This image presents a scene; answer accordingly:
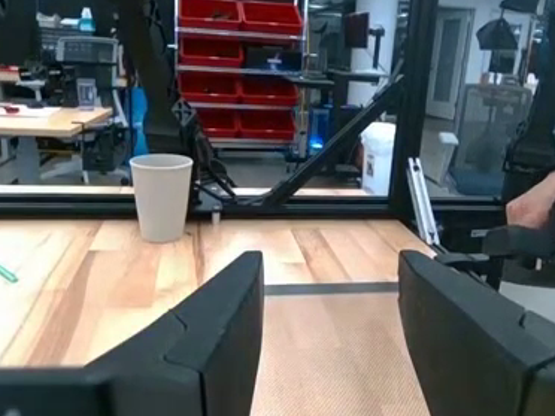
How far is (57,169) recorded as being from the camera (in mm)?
2589

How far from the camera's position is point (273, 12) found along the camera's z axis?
4.039 metres

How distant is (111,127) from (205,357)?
102.62 inches

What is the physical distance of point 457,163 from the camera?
149.47 inches

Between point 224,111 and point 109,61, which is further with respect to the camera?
point 224,111

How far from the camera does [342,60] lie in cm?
442.9

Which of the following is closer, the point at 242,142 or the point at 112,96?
the point at 112,96

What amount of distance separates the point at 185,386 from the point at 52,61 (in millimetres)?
3501

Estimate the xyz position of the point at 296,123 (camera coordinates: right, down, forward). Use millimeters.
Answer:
(166, -749, 4232)

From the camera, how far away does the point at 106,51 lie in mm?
3215

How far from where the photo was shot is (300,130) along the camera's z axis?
4223 mm

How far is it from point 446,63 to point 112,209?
451.8cm

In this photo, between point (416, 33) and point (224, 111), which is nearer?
point (416, 33)

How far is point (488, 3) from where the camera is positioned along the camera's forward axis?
4.533 meters

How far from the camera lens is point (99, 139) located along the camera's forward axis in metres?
2.445

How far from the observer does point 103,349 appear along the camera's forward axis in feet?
1.414

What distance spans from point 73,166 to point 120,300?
2361mm

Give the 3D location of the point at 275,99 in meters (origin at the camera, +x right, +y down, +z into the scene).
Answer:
(-0.017, -0.935, 4.123)

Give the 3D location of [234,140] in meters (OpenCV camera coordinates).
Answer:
(-0.365, -0.582, 4.178)

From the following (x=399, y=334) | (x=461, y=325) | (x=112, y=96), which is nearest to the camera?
(x=461, y=325)

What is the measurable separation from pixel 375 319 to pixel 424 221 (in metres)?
0.290

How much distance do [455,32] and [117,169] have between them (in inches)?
141.21

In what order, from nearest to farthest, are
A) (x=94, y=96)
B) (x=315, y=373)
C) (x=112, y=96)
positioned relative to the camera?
1. (x=315, y=373)
2. (x=94, y=96)
3. (x=112, y=96)
